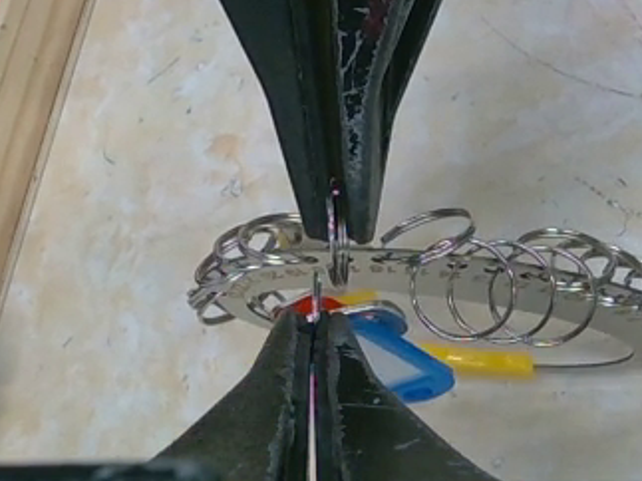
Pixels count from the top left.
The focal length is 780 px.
- From this vantage point, how far off is point [92, 16] (m)? No need to be exact.
- Looks like 0.48 m.
- Give me the range from the camera to point [263, 396]. [m] No need to be exact.
- It's about 0.10 m away.
- Let me know the depth of point [154, 44]. [m] No need to be exact.
- Around 0.43 m.
- How far is point [36, 450] from where the picture was taken (m)? No need to be exact.
- About 0.37 m.
- How far off is point [585, 86] from whoever took this picture (m)? No need to be exact.
- About 0.28 m.
- How much farther from the viewer is point [30, 72] than point [281, 334] (m)? No need to be exact.
- Point [30, 72] sits 0.31 m further back.
